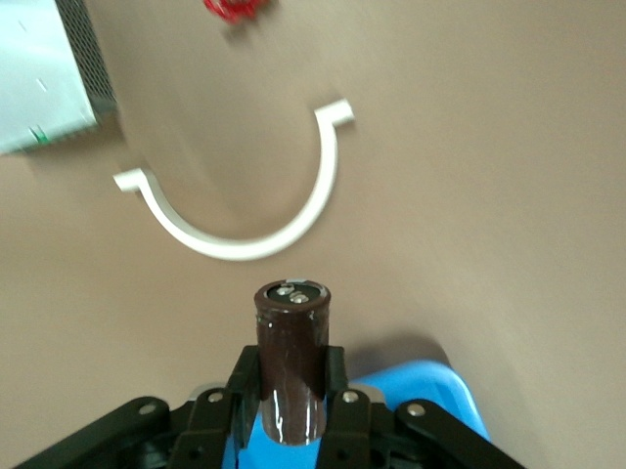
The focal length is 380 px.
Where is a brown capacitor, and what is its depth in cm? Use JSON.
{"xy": [291, 307], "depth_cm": 13.9}
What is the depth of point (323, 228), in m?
0.32
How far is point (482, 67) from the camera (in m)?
0.28
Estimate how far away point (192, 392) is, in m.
0.36
